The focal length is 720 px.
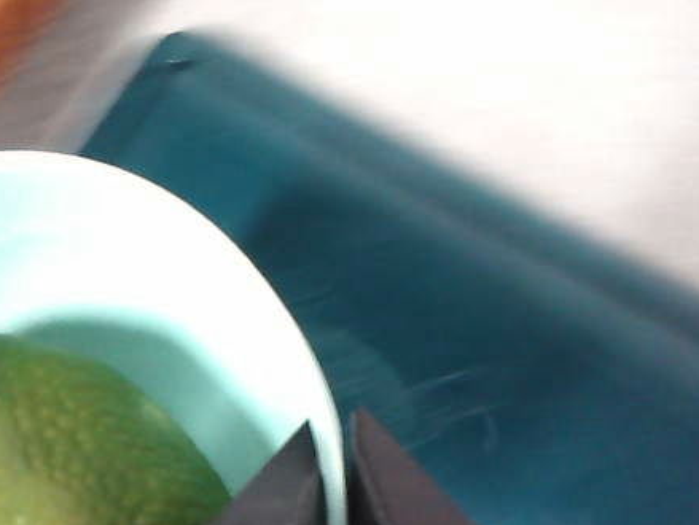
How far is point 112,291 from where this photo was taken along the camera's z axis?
128 mm

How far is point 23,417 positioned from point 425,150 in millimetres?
177

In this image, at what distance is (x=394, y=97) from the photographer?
0.261 meters

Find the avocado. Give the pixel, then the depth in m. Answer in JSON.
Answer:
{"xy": [23, 489], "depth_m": 0.101}

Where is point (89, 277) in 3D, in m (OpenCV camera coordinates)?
(-0.046, 0.003, 0.127)

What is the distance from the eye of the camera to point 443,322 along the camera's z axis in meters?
0.239

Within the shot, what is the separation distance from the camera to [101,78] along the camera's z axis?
0.274 m

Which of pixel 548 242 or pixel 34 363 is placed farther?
pixel 548 242

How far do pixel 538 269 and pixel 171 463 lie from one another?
0.159m

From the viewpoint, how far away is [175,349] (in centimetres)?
13.1

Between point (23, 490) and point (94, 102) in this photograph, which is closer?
point (23, 490)

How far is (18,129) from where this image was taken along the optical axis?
272 millimetres

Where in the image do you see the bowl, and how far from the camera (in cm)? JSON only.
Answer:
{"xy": [39, 250], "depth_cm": 12.4}

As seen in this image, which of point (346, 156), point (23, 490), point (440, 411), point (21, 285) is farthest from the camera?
point (346, 156)

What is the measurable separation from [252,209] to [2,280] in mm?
132

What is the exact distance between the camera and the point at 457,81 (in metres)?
0.260

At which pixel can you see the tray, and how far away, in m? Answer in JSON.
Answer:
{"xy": [531, 411], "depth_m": 0.231}

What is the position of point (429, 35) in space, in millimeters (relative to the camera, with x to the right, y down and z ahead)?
(29, -84, 266)

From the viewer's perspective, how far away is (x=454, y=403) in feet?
0.765

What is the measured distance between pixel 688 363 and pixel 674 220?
4.8 centimetres
